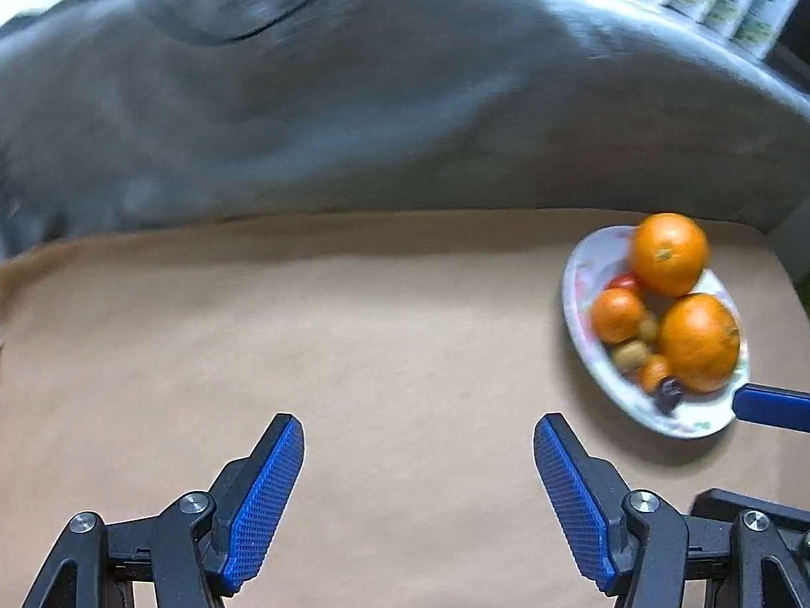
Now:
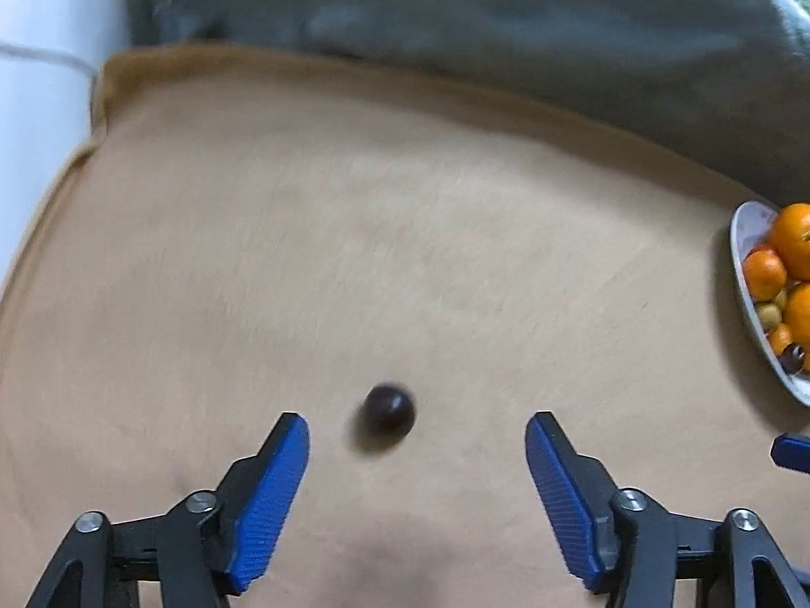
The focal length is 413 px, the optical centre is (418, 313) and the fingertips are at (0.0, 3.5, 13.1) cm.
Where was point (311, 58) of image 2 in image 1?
[132, 234]
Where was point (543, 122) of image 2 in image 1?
[340, 234]
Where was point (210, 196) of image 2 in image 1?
[81, 384]
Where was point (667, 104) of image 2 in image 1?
[462, 169]
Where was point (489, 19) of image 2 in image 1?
[245, 163]
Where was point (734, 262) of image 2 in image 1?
[568, 316]
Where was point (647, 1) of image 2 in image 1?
[395, 79]
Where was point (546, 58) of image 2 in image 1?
[310, 180]
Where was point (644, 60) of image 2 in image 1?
[412, 141]
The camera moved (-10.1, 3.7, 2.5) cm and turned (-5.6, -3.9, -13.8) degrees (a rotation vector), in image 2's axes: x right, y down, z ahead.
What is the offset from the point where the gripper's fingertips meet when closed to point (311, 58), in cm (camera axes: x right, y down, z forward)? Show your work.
Match in image 1: (132, 234)
Lens distortion: too large to triangulate
Estimated depth ≈ 22.8 cm
Right of the camera ≈ -7.1 cm
Down from the camera ≈ -16.8 cm
Offset = (right, down, depth) - fingertips = (-7.1, -16.8, 22.8) - (0.0, 3.5, 13.1) = (-7.1, -20.3, 9.7) cm
Between the fingers? no
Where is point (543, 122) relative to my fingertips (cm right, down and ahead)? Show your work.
Match in image 1: (340, 234)
Lens distortion: too large to triangulate
Estimated depth ≈ 26.1 cm
Right of the camera ≈ 8.8 cm
Down from the camera ≈ -13.5 cm
Offset = (right, down, depth) - fingertips = (8.8, -13.5, 26.1) - (0.0, 3.5, 13.1) = (8.8, -17.0, 13.0) cm
Between the fingers? no
